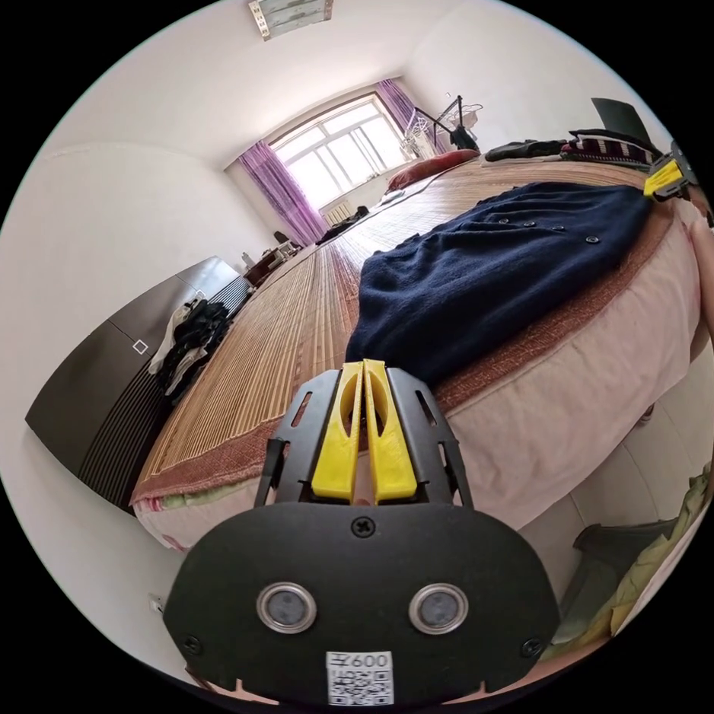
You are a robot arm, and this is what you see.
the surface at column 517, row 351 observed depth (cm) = 14.7
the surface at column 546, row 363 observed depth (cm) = 13.4
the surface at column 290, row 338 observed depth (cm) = 45.4
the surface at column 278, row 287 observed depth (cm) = 109.9
